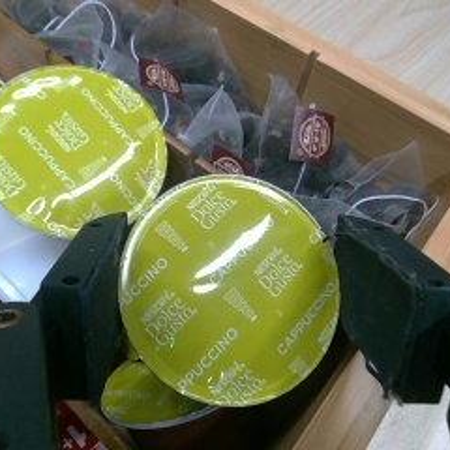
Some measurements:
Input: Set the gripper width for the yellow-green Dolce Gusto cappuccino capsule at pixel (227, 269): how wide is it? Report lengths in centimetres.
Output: approximately 4.7 centimetres
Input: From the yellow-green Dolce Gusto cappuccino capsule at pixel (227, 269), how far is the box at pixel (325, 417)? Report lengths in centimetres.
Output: approximately 3.9 centimetres
